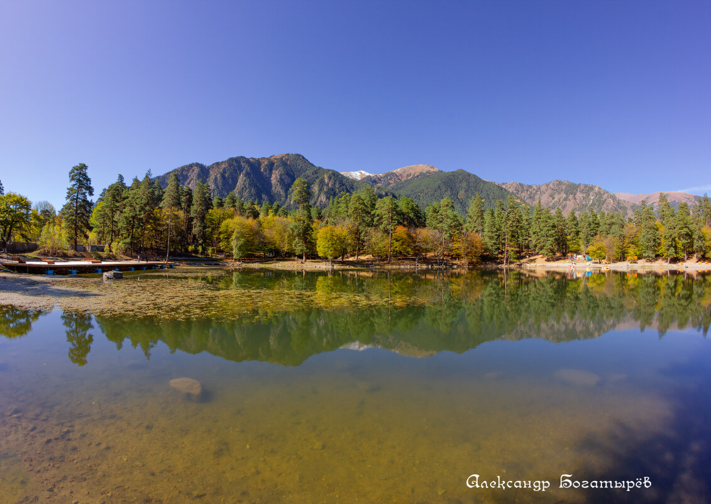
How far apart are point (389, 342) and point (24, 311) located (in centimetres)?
1907

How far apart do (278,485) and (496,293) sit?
28869 millimetres

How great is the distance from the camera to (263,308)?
19.3 meters

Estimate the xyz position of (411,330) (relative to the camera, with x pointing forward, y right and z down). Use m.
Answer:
(15.51, 2.72, 3.83)

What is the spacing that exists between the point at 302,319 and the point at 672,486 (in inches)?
556

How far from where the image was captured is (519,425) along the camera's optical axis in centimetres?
700

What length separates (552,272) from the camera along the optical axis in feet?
203

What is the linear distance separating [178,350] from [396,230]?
63375 millimetres

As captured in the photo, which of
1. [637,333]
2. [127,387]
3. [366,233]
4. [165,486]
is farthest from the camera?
[366,233]

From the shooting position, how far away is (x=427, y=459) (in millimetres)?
5750

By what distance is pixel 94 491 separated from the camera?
477 centimetres

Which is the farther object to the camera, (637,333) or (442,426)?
(637,333)

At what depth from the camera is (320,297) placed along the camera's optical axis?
966 inches

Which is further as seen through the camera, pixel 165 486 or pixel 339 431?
pixel 339 431

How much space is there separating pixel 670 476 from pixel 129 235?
69.3 m

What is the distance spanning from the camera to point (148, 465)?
17.7 ft

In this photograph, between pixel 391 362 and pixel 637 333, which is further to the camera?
pixel 637 333

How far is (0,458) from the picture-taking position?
17.6 ft

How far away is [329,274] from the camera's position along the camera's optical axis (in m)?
48.5

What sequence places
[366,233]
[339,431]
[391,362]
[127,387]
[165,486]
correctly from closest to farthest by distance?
[165,486] → [339,431] → [127,387] → [391,362] → [366,233]

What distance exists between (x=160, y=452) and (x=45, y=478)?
1.54 meters

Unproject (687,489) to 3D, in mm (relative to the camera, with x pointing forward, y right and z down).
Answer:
(5156, 5374, 3837)

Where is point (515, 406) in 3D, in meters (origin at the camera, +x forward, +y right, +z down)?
(7.88, 3.96, 3.82)
